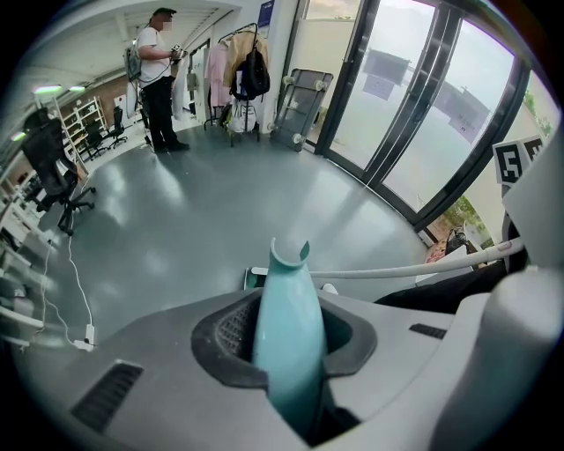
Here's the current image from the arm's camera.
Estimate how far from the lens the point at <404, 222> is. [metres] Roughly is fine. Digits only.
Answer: 1.33
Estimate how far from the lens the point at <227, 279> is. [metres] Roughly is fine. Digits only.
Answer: 0.69
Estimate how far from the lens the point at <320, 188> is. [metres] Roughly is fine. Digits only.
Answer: 1.33
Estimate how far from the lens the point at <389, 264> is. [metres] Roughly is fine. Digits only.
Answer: 0.94
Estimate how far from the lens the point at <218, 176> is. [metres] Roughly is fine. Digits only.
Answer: 1.18
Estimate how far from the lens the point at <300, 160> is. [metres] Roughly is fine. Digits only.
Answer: 1.64
